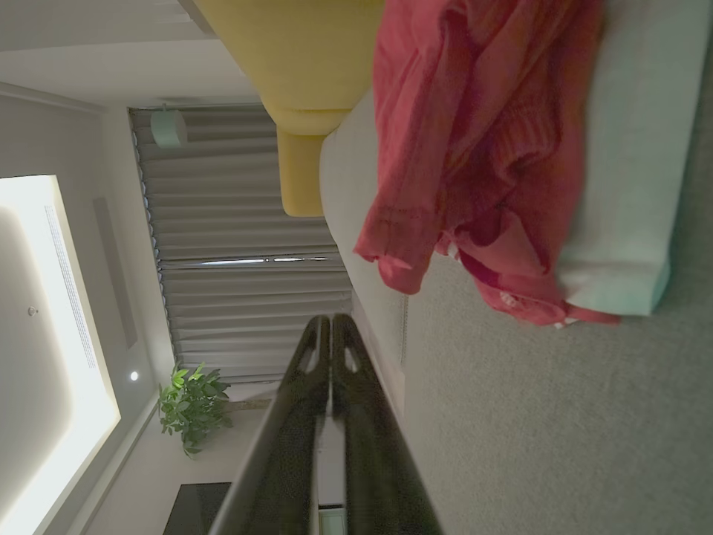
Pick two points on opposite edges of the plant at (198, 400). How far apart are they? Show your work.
Physical size: about 70.2 cm
Edge pixels: (162, 429), (222, 382)
Size in pixels = sqrt((222 - 162)^2 + (429 - 382)^2) = 76 px
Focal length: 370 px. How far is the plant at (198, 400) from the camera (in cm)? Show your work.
Depth = focal length * physical size / size in pixels = 370 * 70.2 / 76 = 341.8 cm
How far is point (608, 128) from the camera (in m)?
0.116
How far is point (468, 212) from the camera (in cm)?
15.2
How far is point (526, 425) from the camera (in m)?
0.184
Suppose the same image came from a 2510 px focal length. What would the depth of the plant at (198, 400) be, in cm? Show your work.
Depth = focal length * physical size / size in pixels = 2510 * 70.2 / 76 = 2318.4 cm
